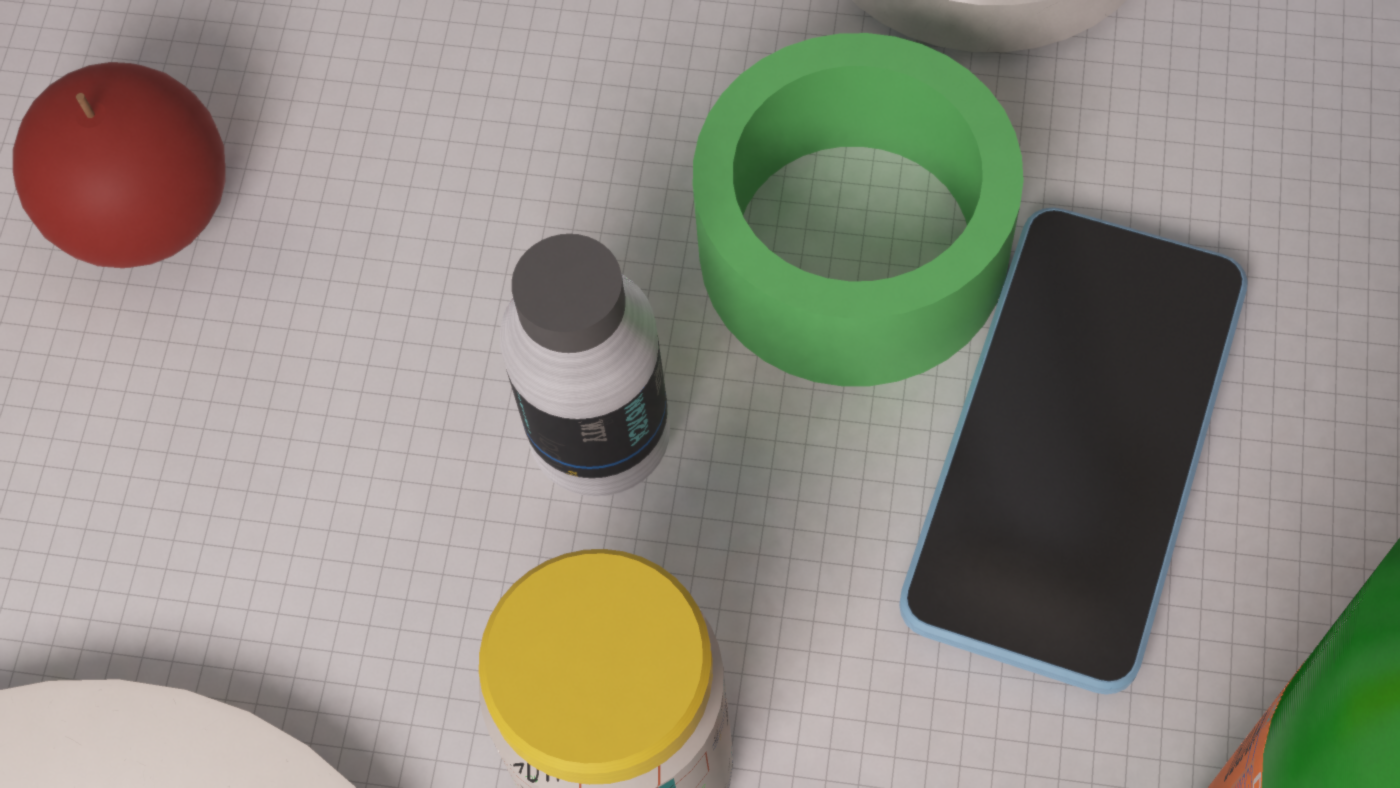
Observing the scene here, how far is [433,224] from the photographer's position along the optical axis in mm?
674

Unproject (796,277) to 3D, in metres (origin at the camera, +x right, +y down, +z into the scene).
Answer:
(0.029, -0.035, 0.606)

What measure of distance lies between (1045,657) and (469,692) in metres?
0.170

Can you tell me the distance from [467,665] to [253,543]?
0.260ft

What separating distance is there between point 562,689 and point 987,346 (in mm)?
208

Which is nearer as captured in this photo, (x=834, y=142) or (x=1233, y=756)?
(x=1233, y=756)

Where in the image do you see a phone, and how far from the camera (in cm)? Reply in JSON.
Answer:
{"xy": [1076, 451], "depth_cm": 62.2}

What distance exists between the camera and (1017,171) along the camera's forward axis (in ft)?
2.026

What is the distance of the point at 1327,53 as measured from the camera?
2.252 ft

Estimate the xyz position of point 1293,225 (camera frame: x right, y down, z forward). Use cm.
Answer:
(19.2, -5.5, 66.0)

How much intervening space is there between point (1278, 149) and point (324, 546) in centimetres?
33.5

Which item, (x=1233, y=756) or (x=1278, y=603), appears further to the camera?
(x=1278, y=603)

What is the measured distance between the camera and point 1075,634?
1.961 feet

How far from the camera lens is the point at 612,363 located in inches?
22.15

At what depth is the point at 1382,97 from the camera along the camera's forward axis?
0.678m

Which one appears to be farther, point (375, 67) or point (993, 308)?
point (375, 67)

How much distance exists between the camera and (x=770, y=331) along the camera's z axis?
0.625 meters

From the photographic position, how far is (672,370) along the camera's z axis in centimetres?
64.8
